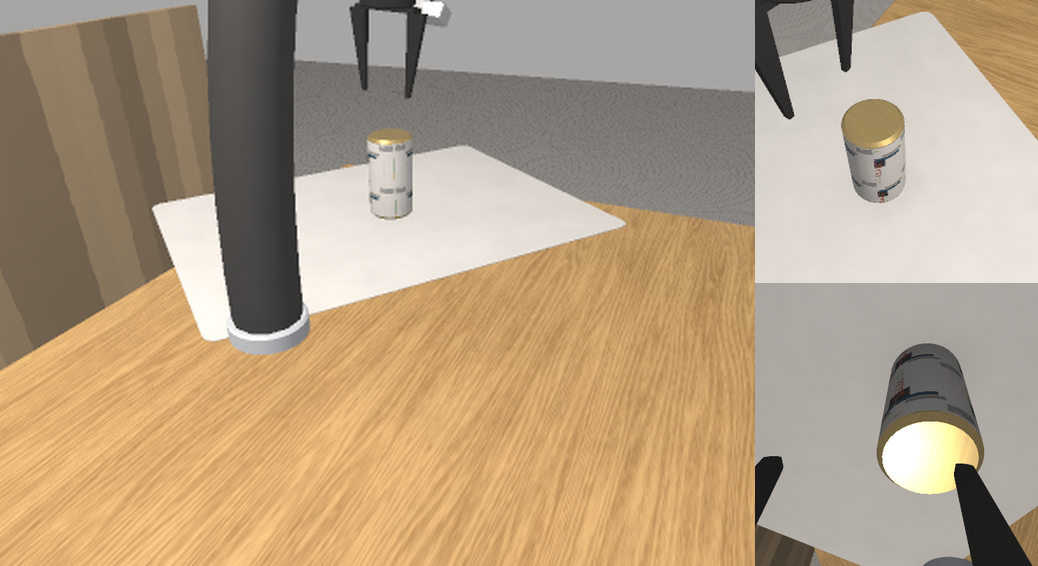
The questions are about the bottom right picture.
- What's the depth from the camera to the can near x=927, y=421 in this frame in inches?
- Roughly 6.4 in.
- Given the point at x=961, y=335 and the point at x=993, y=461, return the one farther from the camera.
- I think the point at x=993, y=461.
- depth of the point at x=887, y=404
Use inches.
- Maybe 8.1 in.
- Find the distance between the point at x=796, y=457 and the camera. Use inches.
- 13.7 in.
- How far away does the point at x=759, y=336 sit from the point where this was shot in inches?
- Maybe 10.5 in.
